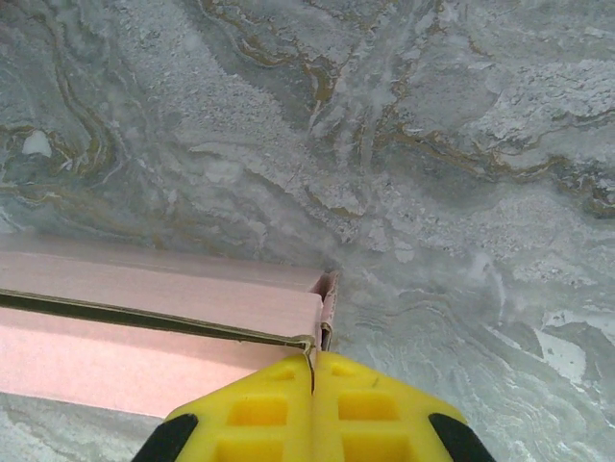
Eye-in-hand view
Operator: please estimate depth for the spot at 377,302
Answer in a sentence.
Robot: The distance from the camera to the spot at 377,302 is 230 mm.
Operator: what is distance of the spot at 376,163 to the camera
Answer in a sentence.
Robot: The spot at 376,163 is at a depth of 236 mm.
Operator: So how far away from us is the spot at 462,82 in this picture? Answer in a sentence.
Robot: The spot at 462,82 has a depth from the camera of 235 mm.
